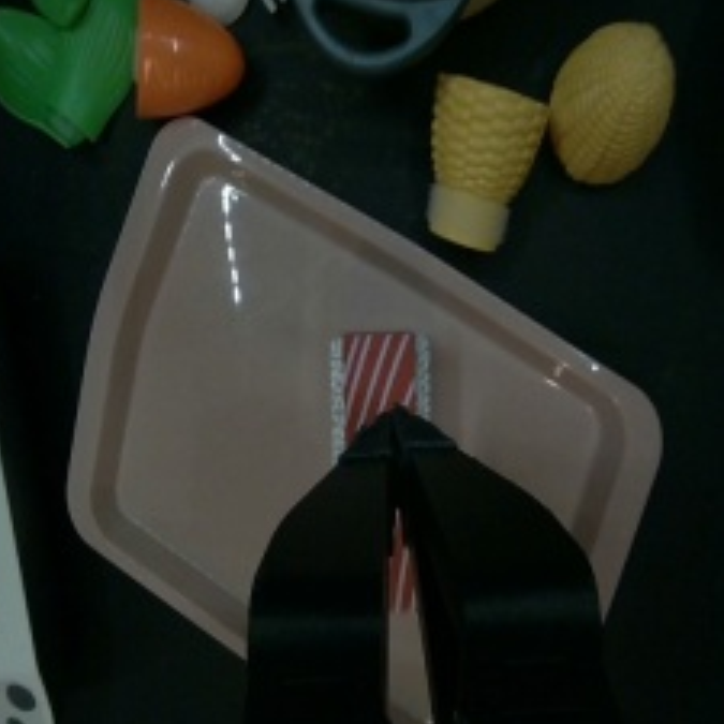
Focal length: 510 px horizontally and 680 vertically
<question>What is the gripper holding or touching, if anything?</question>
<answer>Apparently a red-and-white striped item</answer>
<question>What is the direct line distance between the pink tray near (213, 352) and the surface at (571, 307)? Use inches. Answer in JSON.</question>
<answer>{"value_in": 5.4}</answer>
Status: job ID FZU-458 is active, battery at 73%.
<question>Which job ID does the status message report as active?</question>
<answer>The active job ID is FZU-458.</answer>
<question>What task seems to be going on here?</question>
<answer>The gripper seems to be picking up or placing a striped item on the tray.</answer>
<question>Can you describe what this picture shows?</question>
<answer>A black gripper reaches over a pinkish tray holding a red-and-white striped item, with toy vegetables lying on the dark surface around it.</answer>
<question>The pink tray near (213, 352) — depth? Use inches. Answer in JSON.</question>
<answer>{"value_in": 7.9}</answer>
